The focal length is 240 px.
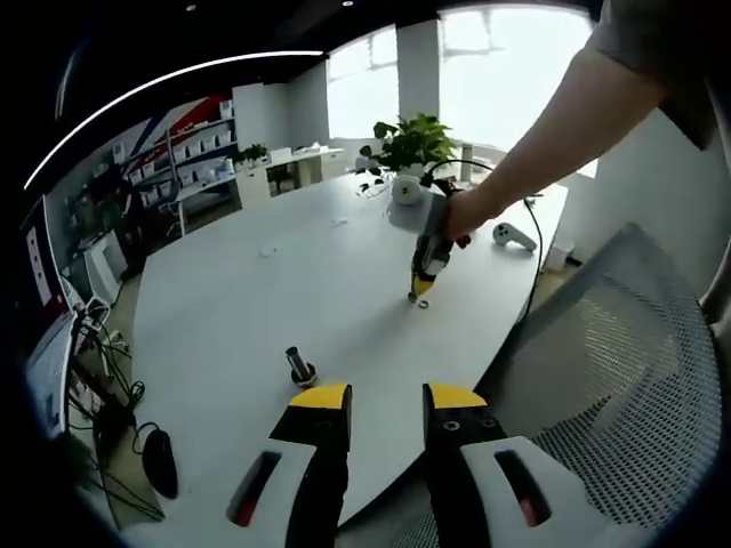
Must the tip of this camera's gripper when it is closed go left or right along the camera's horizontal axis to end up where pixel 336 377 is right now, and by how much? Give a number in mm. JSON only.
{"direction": "left", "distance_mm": 64}

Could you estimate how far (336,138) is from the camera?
3.842m

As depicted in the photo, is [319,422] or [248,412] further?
[248,412]

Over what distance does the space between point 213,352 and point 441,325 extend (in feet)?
1.325

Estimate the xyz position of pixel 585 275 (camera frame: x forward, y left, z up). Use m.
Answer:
(0.246, -0.274, 0.002)

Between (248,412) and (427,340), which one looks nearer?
(248,412)

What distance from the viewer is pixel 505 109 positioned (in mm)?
1785

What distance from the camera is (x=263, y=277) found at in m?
0.516

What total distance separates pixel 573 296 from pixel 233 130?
240.49 inches

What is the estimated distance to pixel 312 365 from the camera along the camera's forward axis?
30.6 centimetres

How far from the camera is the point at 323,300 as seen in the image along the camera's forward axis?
0.445m

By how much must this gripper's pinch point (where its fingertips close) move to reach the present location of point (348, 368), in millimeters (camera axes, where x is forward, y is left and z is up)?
(199, 48, -78)

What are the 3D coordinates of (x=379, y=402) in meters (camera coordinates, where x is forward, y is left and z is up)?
(0.278, 0.006, -0.159)

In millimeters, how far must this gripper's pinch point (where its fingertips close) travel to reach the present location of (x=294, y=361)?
185

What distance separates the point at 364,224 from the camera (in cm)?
73.0

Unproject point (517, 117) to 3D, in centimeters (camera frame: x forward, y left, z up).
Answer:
(174.5, -133.3, 160.1)

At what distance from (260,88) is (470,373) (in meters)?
6.483

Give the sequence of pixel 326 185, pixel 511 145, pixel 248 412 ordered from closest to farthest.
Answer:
pixel 248 412 → pixel 326 185 → pixel 511 145

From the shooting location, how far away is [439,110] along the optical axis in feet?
7.140

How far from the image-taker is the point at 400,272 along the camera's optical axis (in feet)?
1.675

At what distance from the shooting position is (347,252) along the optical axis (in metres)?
0.586

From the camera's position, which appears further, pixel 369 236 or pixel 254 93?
pixel 254 93

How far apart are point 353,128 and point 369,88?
78.7cm

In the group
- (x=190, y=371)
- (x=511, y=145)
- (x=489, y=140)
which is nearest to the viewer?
(x=190, y=371)

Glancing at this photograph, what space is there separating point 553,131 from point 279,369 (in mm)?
470

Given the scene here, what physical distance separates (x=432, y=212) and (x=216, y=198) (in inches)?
221.36

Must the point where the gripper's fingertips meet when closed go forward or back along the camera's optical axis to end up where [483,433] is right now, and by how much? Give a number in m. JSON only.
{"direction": "back", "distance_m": 0.058}
